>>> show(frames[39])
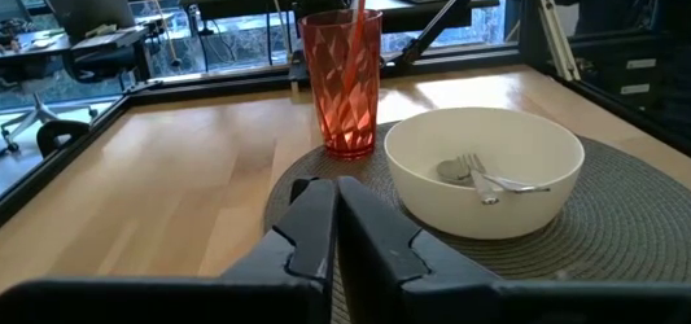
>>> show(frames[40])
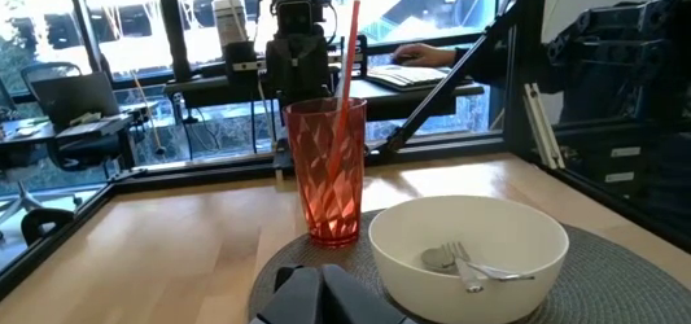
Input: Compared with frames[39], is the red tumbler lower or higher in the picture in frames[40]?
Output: lower
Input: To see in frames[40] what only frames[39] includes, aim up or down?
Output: down
